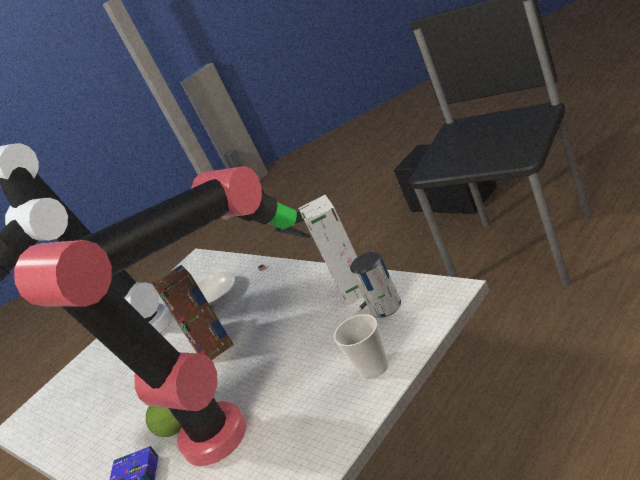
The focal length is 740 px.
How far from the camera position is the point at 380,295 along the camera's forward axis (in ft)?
4.778

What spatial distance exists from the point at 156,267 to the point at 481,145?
198.5cm

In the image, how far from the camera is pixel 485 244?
277.2cm

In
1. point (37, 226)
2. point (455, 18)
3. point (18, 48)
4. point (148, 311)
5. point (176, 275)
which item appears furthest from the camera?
point (18, 48)

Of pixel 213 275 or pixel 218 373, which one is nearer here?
pixel 218 373

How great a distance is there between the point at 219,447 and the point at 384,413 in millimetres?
303

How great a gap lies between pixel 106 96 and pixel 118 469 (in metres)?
2.919

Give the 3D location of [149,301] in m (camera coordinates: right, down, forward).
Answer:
(-0.409, 0.148, 1.779)

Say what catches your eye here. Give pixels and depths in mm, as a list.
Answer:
- box (193, 312): 1561 mm
- can (375, 284): 1443 mm

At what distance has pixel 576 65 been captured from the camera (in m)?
3.741

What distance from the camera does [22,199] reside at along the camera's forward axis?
1490 millimetres

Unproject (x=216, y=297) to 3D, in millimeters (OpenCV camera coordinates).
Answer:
(-255, 142, 1827)

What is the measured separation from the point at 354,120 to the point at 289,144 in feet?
1.341

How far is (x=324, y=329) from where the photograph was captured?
5.043 ft

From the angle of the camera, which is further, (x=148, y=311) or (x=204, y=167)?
(x=204, y=167)

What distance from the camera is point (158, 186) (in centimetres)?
420.2

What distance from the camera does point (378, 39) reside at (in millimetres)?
4241

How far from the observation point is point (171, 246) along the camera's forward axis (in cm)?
392.9
